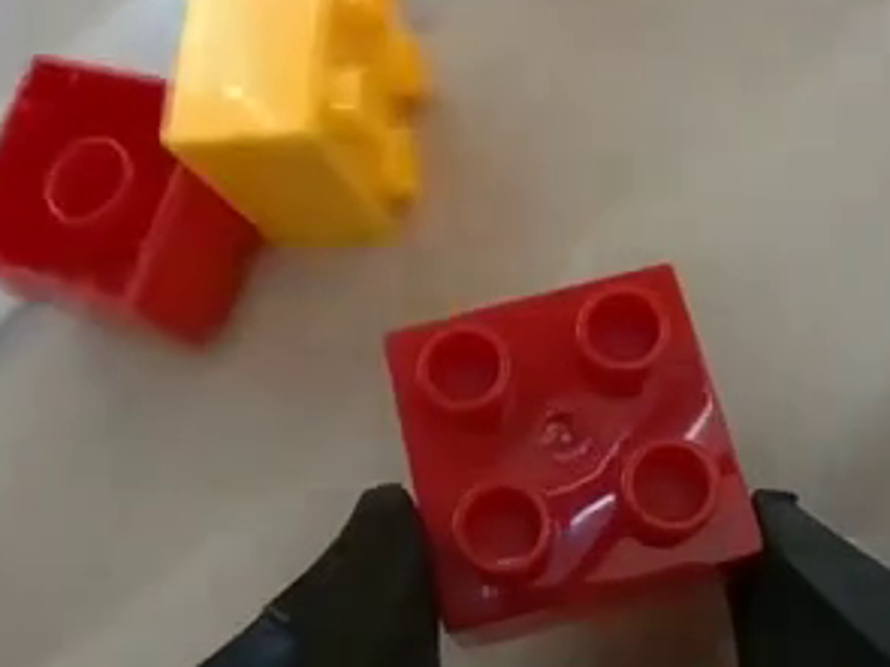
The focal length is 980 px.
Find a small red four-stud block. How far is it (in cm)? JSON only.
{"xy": [571, 445], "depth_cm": 9.5}
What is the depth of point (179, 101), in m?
0.118
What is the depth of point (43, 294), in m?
0.134
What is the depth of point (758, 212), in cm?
13.3
